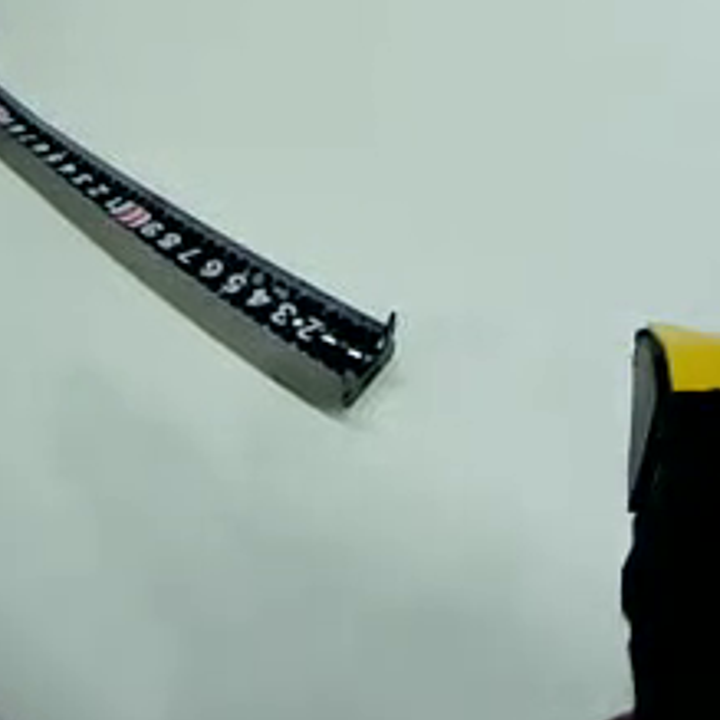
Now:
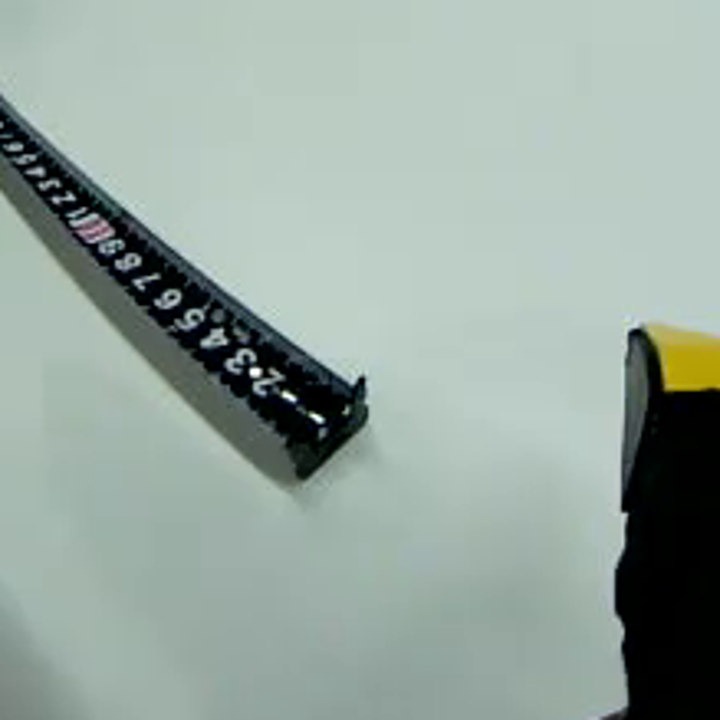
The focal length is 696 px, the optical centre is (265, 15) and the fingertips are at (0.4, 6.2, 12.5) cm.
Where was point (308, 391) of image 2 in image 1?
[345, 332]
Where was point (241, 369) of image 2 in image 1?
[285, 321]
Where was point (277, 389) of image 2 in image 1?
[318, 334]
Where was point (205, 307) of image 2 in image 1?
[246, 272]
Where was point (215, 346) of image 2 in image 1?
[259, 304]
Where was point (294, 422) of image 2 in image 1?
[337, 357]
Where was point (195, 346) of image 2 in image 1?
[243, 305]
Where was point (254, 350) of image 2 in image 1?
[294, 304]
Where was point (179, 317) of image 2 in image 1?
[223, 282]
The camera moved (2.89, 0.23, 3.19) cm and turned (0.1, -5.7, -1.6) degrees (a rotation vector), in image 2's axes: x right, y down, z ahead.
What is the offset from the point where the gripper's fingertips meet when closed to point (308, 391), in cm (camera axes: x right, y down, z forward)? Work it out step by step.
In image 1: (345, 332)
Lens distortion: large, but it has little effect on this depth
Without the rotation = (345, 332) rotated by (-0.1, 5.7, 1.6) degrees = (407, 342)
Parallax in x = 407 − 308 = 99 px
Pixels from centre = 407 − 265 = 142 px
Depth = (focal length × move right − pixels from centre × move ahead) ÷ parallax = (696 × 2.89 − 142 × 3.19) ÷ 99 = (2011.44 − 452.98) ÷ 99 = 1558.46 ÷ 99 = 15.7 cm
Right of the camera ≈ 1.1 cm
Down from the camera ≈ 9.5 cm
From the fingertips = (right, down, depth) − fingertips = (1.1, 9.5, 15.7) − (0.4, 6.2, 12.5) = (0.7, 3.3, 3.2) cm
Would the fingertips close on that exact spot? no
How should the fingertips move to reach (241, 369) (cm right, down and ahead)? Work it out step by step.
In image 1: (285, 321)
Lens distortion: large, but it has little effect on this depth
Without the rotation = (285, 321) rotated by (-0.1, 5.7, 1.6) degrees = (346, 326)
Parallax in x = 346 − 241 = 105 px
Pixels from centre = 346 − 265 = 81 px
Depth = (focal length × move right − pixels from centre × move ahead) ÷ parallax = (696 × 2.89 − 81 × 3.19) ÷ 105 = (2011.44 − 258.39) ÷ 105 = 1753.05 ÷ 105 = 16.7 cm
Right of the camera ≈ -0.6 cm
Down from the camera ≈ 9.4 cm
From the fingertips = (right, down, depth) − fingertips = (-0.6, 9.4, 16.7) − (0.4, 6.2, 12.5) = (-1.0, 3.2, 4.2) cm
Would the fingertips close on that exact spot? no
